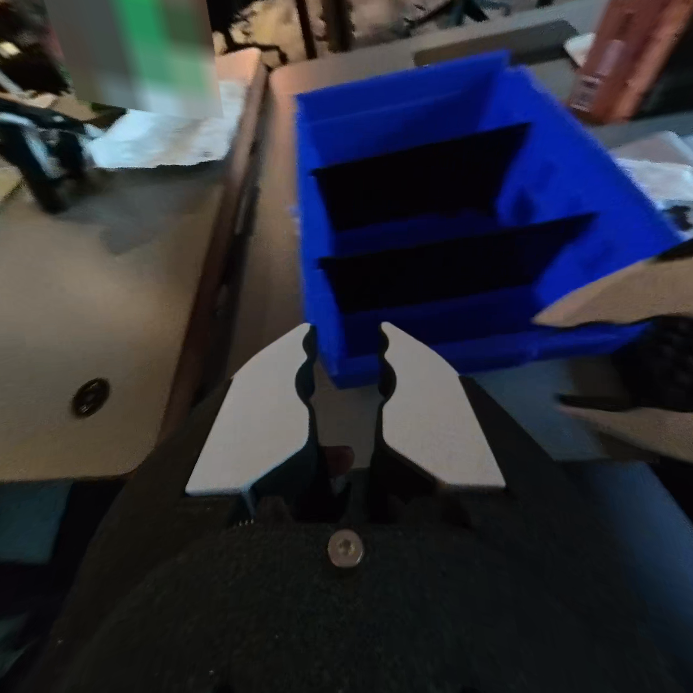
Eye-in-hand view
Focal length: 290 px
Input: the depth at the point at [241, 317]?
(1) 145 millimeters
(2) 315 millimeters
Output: (2)
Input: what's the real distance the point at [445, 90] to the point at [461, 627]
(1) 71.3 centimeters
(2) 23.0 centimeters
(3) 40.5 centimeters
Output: (3)
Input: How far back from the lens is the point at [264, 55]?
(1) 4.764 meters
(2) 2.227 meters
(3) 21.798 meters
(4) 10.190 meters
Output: (2)
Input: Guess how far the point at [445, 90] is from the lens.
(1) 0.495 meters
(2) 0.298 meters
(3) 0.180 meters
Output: (2)
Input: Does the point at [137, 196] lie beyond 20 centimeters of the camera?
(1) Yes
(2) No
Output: (1)
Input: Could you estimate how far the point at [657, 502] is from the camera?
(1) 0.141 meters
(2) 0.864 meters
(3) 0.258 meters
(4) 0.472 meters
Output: (3)
